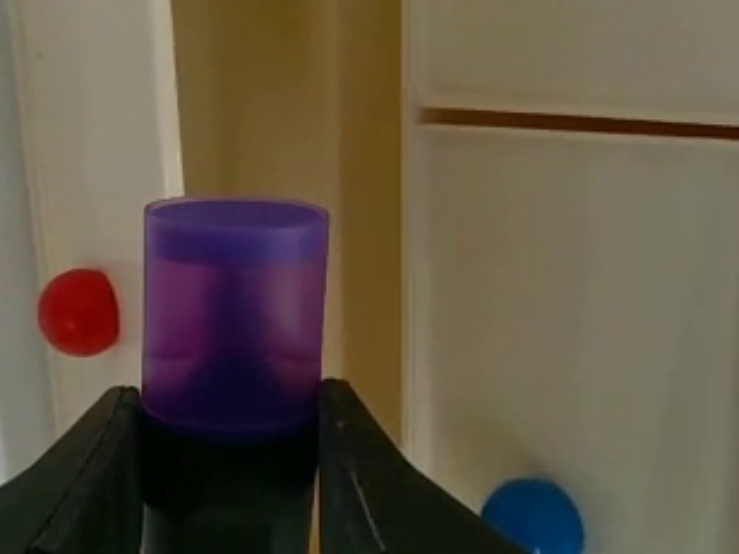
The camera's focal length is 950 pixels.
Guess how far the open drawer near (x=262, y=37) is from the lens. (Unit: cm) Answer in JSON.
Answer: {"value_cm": 25.5}
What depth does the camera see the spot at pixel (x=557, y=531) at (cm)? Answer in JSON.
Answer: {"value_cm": 17.4}
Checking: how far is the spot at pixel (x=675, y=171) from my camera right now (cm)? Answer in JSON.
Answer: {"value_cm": 14.8}
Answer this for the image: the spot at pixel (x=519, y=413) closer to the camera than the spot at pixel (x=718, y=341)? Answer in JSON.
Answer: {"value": false}
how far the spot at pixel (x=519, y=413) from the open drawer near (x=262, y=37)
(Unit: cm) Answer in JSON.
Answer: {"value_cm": 12.9}
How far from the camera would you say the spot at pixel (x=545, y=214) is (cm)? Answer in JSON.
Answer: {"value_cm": 16.9}
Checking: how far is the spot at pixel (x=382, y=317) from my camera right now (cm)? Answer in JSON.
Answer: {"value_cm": 29.2}
